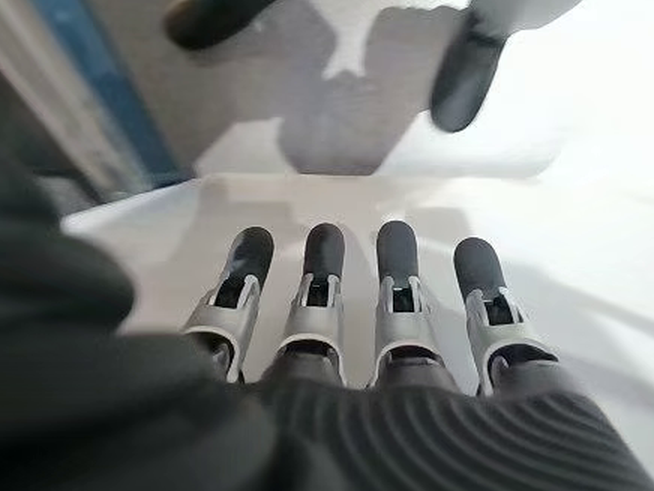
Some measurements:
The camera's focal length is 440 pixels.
- point (513, 141) distance from viewpoint (mm): 471
- lens-to-point (443, 2) distance (mm): 427
- point (288, 78) depth estimate (mm): 473
- depth at point (624, 66) (mm): 433
- point (488, 117) depth value (mm): 468
- point (413, 125) depth estimate (mm): 477
- point (608, 101) distance from point (413, 125) (mm): 197
- point (488, 117) / point (624, 66) distance (mm): 137
